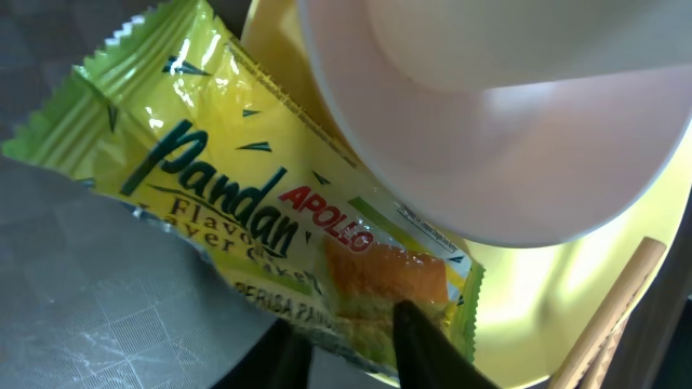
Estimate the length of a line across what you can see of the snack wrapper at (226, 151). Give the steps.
Physical span ≈ 12.7 cm
Endpoints: (83, 64), (475, 302)
Apparent span = √((475 − 83)² + (302 − 64)²) = 459 px
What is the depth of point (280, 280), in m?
0.083
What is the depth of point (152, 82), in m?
0.066
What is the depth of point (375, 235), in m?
0.100
